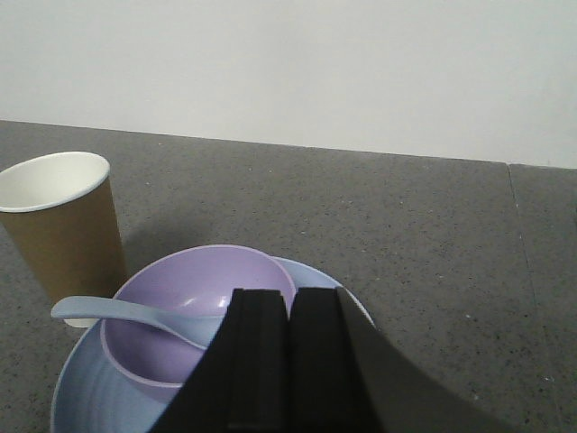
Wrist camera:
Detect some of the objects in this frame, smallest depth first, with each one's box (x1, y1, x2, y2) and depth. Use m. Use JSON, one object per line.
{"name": "blue plate", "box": [50, 258, 341, 433], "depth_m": 0.311}
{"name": "brown paper cup", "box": [0, 152, 127, 303], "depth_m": 0.319}
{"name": "light blue spoon", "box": [50, 296, 223, 349], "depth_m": 0.343}
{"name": "purple bowl", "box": [100, 245, 296, 402], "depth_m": 0.374}

